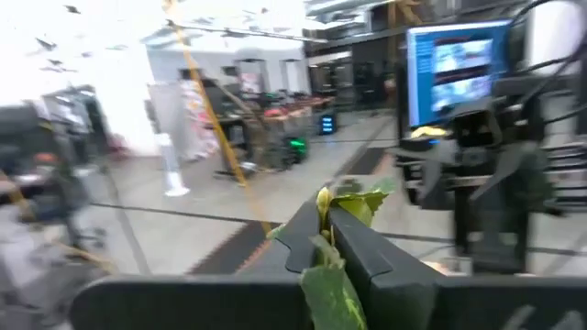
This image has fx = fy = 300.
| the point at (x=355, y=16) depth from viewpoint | 576 cm |
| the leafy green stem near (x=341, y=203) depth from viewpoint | 10 cm |
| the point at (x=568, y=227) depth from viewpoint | 230 cm |
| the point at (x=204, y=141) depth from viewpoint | 567 cm |
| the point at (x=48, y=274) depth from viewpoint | 250 cm |
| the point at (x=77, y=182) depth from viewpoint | 249 cm |
